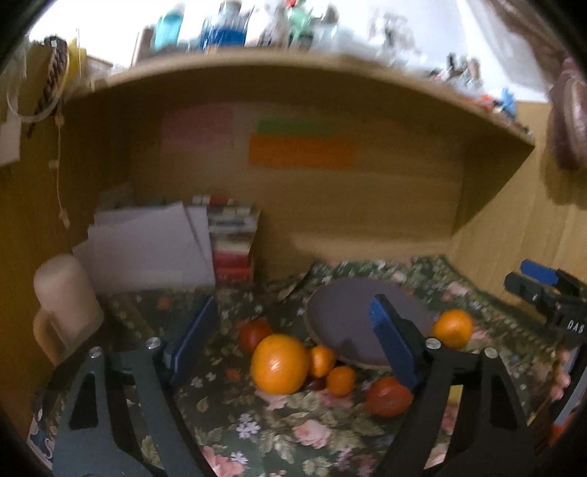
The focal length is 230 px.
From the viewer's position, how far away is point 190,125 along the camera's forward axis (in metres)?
0.358

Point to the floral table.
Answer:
[294, 437]

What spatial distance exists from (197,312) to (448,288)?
482 mm

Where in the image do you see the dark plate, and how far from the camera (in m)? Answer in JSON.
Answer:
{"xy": [352, 316], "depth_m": 0.323}

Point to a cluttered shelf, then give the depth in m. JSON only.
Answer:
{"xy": [294, 70], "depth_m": 0.187}

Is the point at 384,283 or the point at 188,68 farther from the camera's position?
the point at 384,283

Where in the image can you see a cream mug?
(66, 305)

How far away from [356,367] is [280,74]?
1.172ft

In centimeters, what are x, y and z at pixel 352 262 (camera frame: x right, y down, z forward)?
(12.9, 5.6, 48.5)

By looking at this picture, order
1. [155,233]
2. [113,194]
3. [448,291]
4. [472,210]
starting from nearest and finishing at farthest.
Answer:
[155,233], [113,194], [448,291], [472,210]

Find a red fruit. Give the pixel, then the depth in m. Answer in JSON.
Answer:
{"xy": [388, 396], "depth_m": 0.162}

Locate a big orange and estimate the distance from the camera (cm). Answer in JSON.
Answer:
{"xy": [280, 363], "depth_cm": 19.0}

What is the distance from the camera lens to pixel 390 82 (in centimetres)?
18.4

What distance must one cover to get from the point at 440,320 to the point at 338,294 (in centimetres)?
17.4

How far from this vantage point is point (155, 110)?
331mm

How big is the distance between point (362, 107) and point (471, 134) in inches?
10.93

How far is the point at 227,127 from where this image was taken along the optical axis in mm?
371

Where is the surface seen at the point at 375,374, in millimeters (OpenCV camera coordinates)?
(99, 168, 227)

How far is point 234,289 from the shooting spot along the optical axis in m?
0.334

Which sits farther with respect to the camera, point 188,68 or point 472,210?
point 472,210

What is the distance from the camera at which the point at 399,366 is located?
0.071m

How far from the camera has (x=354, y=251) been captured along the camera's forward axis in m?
0.498

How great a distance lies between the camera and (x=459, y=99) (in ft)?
0.602
